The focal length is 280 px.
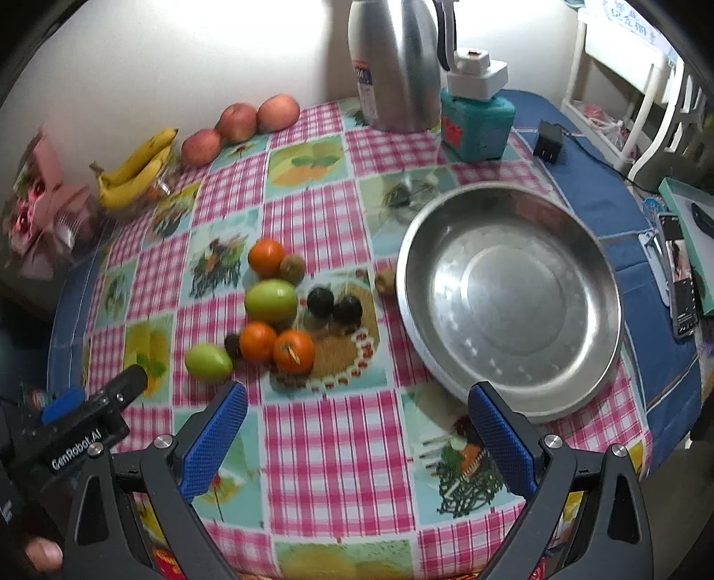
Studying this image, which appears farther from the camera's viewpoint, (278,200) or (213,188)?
(213,188)

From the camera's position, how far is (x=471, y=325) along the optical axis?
230 mm

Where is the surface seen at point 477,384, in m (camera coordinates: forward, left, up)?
(0.099, -0.049, -0.031)

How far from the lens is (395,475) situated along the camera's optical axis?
18.7 centimetres

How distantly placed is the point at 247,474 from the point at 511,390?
24.7 centimetres

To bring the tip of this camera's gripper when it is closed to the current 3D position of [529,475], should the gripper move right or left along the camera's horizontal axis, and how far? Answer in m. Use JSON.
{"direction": "right", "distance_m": 0.047}

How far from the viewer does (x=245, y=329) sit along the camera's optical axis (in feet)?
0.758

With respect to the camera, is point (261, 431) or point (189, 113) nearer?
point (261, 431)

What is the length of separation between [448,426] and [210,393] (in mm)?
230

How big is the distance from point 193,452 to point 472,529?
215 millimetres

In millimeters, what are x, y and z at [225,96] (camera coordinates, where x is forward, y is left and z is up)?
(351, 241, 390)

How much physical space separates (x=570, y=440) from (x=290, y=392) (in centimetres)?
26.1

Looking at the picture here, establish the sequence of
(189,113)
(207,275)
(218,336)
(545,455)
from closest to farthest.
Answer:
(545,455), (218,336), (207,275), (189,113)

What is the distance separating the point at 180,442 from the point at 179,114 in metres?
0.580

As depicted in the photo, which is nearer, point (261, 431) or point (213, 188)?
point (261, 431)

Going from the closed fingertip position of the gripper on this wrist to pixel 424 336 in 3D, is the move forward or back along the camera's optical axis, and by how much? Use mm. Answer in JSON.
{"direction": "forward", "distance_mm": 82}

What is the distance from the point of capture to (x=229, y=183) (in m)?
0.357

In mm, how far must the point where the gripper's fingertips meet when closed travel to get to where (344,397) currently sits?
106

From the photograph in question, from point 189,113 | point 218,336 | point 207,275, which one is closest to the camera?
point 218,336

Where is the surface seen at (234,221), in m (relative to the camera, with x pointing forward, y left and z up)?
(0.328, 0.162, 0.115)

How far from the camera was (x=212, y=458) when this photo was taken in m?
0.072

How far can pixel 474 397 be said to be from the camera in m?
0.098

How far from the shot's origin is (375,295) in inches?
10.09

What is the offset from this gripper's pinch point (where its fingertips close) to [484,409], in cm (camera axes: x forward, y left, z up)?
(-4.0, -4.7, -0.2)

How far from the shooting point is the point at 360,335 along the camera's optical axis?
0.245m

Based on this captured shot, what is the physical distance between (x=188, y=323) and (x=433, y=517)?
322 mm

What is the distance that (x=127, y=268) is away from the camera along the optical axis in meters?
0.348
